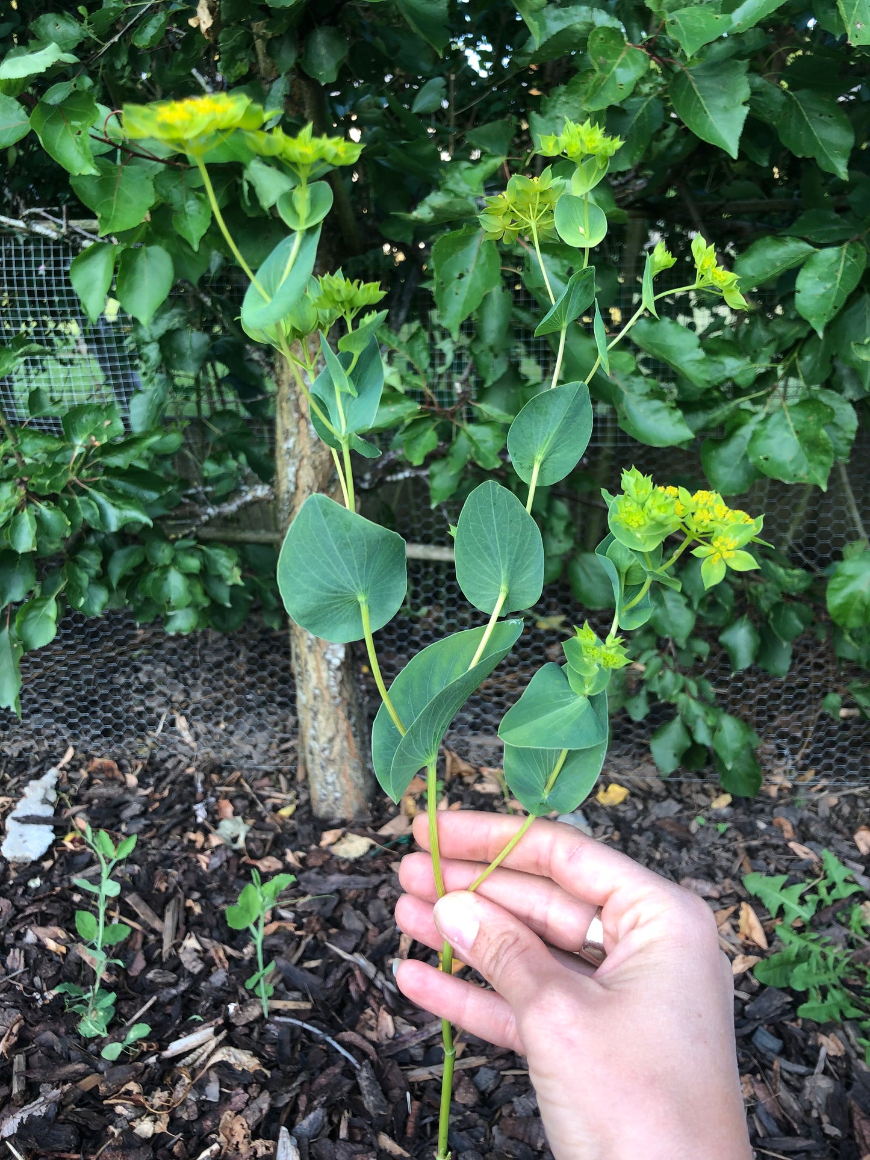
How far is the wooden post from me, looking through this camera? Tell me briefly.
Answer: The depth of the wooden post is 90.4 cm.
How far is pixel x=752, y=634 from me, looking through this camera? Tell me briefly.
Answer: The depth of pixel x=752, y=634 is 90.1 cm.
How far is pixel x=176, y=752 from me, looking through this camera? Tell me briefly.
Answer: The depth of pixel x=176, y=752 is 103.3 cm.
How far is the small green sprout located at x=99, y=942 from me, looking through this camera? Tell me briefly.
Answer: The depth of the small green sprout located at x=99, y=942 is 72.7 cm.
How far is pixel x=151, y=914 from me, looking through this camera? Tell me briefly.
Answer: The depth of pixel x=151, y=914 is 82.6 cm.
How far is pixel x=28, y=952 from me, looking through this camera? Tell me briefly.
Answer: The depth of pixel x=28, y=952 is 78.6 cm.
